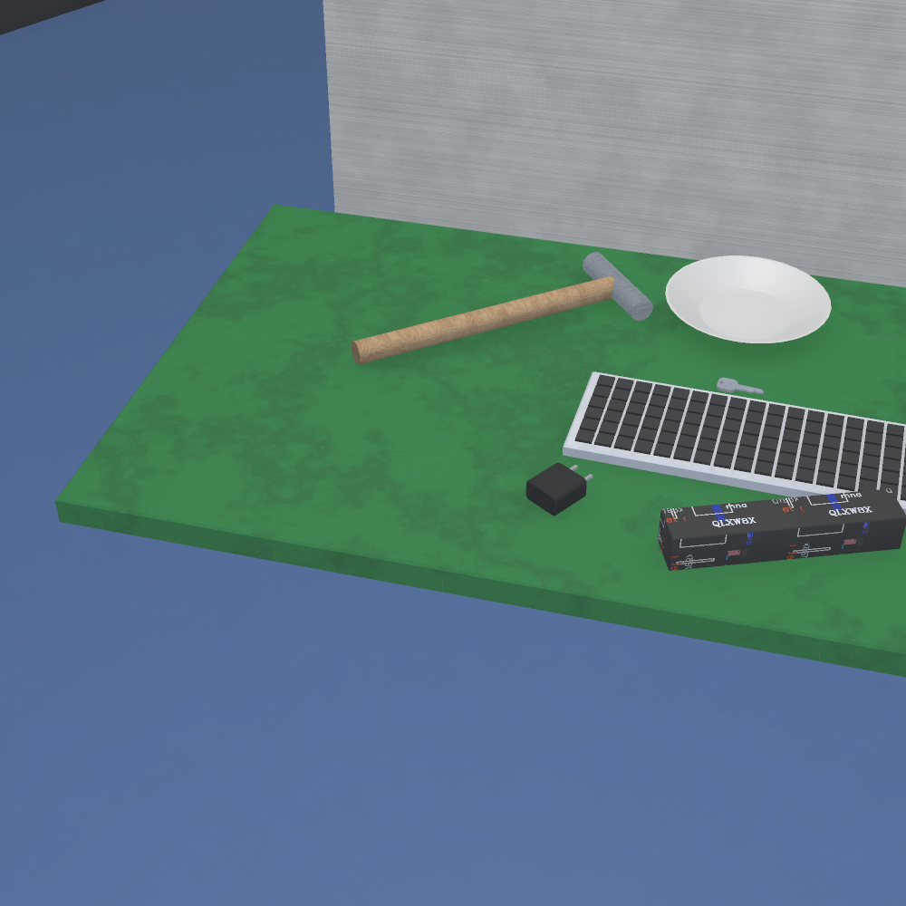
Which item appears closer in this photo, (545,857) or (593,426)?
(593,426)

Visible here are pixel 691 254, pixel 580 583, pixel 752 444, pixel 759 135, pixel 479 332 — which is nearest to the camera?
pixel 580 583

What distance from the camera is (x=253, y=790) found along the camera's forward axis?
2.006m

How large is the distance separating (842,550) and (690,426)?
7.95 inches

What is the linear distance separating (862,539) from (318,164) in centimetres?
236.6

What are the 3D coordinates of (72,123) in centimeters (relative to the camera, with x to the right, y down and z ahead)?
(-93.2, -80.6, 361.0)

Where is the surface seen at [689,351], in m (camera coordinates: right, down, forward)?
(0.250, -0.108, 1.560)

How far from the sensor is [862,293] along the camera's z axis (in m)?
1.650

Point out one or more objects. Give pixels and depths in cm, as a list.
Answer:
- box [780, 529]: 127.9 cm
- plate [747, 299]: 163.2 cm

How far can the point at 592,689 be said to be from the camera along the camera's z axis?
2.151 m

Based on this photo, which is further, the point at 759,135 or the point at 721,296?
the point at 759,135

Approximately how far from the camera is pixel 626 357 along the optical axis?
1551 mm

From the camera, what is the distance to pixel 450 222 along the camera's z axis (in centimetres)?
205.1

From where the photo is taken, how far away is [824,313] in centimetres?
157.4

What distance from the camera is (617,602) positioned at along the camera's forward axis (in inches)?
49.78

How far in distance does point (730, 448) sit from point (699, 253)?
638mm

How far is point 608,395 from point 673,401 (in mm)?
65

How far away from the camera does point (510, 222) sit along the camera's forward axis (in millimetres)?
2026
